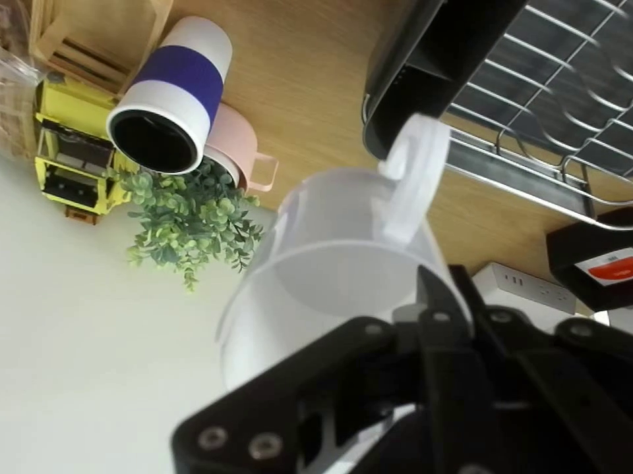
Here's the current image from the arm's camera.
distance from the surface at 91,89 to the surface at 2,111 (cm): 14.6
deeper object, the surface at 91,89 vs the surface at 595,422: surface at 91,89
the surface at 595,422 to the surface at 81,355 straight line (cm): 78.2
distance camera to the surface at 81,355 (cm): 74.1
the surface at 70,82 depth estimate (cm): 61.3
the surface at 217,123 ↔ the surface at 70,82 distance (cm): 17.7
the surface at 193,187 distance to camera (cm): 65.8
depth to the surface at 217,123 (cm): 62.2
